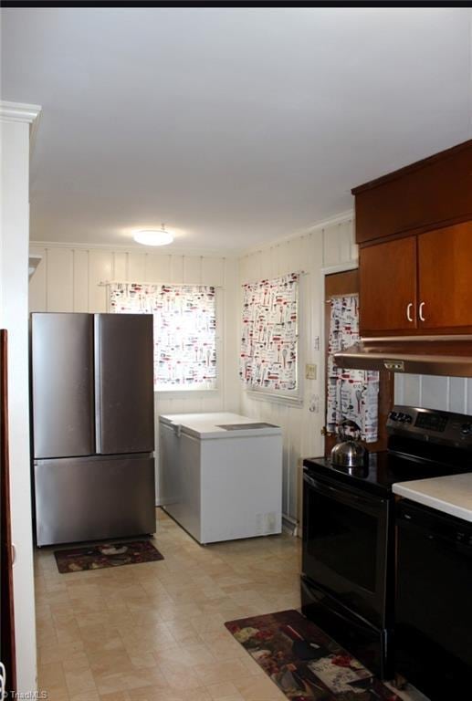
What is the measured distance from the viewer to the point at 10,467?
2133 mm

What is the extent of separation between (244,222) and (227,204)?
0.56 m

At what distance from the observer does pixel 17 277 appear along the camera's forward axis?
6.95 ft

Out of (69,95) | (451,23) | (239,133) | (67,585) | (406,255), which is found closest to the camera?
(451,23)

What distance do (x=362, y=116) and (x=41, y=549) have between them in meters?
3.63

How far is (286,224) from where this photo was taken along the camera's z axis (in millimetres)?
4277

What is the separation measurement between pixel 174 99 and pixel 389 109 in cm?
79

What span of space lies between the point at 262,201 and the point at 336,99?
60.5 inches

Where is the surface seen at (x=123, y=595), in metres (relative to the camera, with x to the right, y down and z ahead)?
(-0.67, 1.46, 3.49)

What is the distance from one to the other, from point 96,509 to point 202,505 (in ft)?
2.60

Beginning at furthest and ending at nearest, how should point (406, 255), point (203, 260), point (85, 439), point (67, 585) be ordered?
1. point (203, 260)
2. point (85, 439)
3. point (67, 585)
4. point (406, 255)

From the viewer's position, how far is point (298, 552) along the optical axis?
13.7 ft

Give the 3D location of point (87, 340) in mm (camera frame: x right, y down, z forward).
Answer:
(-1094, -77, 4297)

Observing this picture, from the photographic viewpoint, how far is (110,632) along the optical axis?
9.98ft

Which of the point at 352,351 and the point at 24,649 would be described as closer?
the point at 24,649

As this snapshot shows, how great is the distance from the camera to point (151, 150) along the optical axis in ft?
8.62

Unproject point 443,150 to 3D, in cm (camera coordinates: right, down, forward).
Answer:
(93, -90, 262)

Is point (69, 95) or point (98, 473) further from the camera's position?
point (98, 473)

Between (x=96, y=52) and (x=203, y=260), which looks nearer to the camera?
(x=96, y=52)

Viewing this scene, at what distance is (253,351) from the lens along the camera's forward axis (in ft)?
17.3

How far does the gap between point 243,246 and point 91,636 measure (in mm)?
3416

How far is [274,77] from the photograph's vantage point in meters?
1.89

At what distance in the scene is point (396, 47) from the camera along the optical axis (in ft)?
5.57
